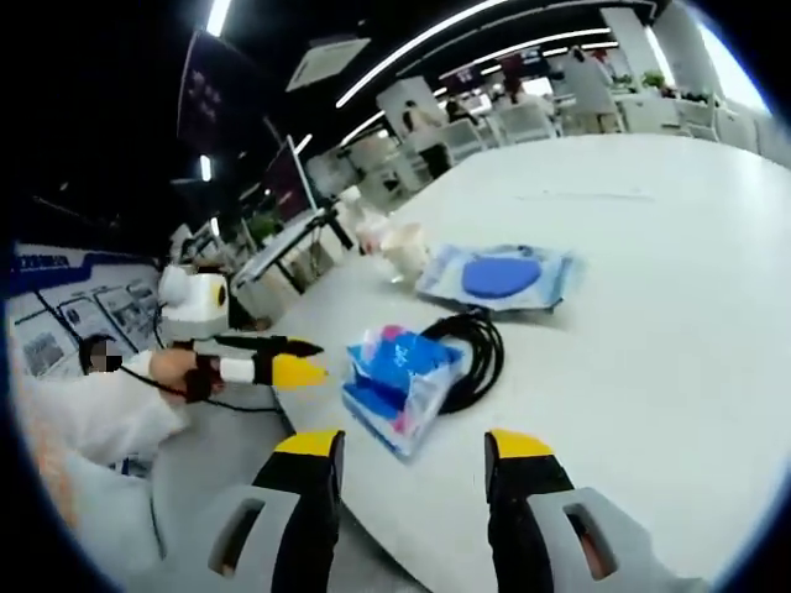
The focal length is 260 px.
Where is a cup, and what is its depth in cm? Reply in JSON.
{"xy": [404, 250], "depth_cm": 35.6}
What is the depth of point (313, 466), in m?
0.074
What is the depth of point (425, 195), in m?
0.803
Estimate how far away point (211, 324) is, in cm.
20.4
